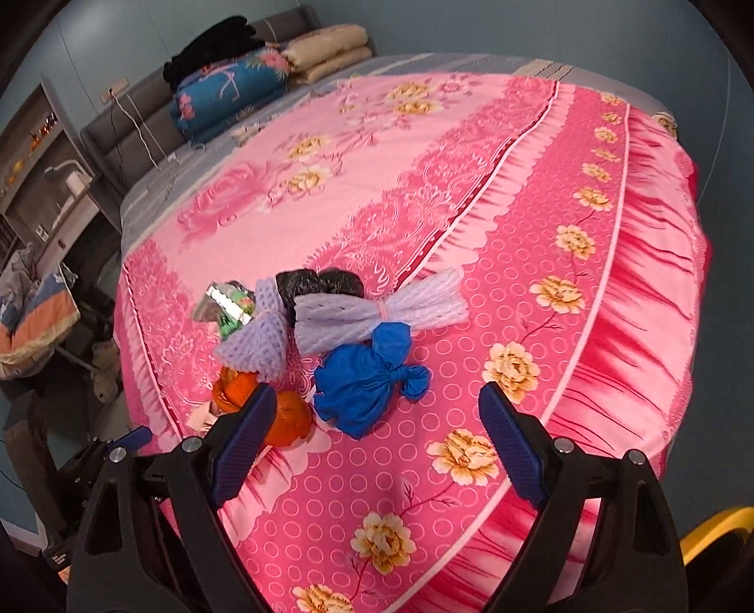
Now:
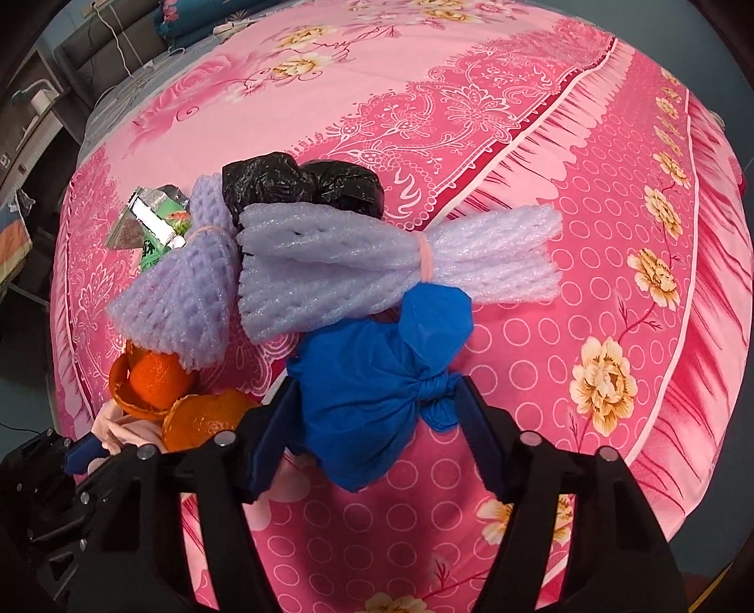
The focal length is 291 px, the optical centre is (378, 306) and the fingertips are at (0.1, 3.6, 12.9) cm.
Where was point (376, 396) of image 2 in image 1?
[366, 380]
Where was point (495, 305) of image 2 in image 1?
[430, 333]
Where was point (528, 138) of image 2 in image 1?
[461, 221]
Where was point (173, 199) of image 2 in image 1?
[239, 290]
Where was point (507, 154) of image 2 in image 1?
[444, 239]
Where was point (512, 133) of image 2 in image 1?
[450, 220]
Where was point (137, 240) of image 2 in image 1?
[214, 316]
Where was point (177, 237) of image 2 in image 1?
[245, 314]
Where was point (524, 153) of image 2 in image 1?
[456, 234]
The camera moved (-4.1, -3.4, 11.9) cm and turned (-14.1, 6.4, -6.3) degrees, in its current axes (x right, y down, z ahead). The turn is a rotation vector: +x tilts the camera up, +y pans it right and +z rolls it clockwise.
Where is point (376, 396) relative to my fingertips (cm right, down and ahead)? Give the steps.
Match in image 1: (366, 380)
Lens distortion: small
With the camera's turn undone = (366, 380) rotated by (14.1, -6.4, 6.3) degrees = (330, 304)
Disparity in y = 304 − 396 = -92 px
Pixels from centre = 304 − 306 = -2 px
Depth = (focal length × move down − pixels from centre × move ahead) / disparity = (291 × (-3.4) − (-2) × 11.9) / (-92) = (-989.4 − (-23.8)) / (-92) = -965.6 / (-92) = 10.5 cm
Right of the camera ≈ -0.1 cm
Down from the camera ≈ 3.4 cm
From the fingertips = (right, down, depth) − fingertips = (-0.1, 3.4, 10.5) − (0.1, 3.6, 12.9) = (-0.2, -0.2, -2.4) cm
Between the fingers? yes
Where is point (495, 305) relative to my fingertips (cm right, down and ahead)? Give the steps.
Match in image 1: (430, 333)
Lens distortion: small
With the camera's turn undone = (430, 333) rotated by (14.1, -6.4, 6.3) degrees = (398, 265)
Disparity in x = 398 − 495 = -97 px
Pixels from centre = 398 − 378 = 20 px
Depth = (focal length × move right − pixels from centre × move ahead) / disparity = (291 × (-4.1) − 20 × 11.9) / (-97) = (-1193.1 − 238) / (-97) = -1431.1 / (-97) = 14.8 cm
Right of the camera ≈ 6.3 cm
Down from the camera ≈ -0.1 cm
From the fingertips = (right, down, depth) − fingertips = (6.3, -0.1, 14.8) − (0.1, 3.6, 12.9) = (6.2, -3.7, 1.9) cm
Between the fingers? no
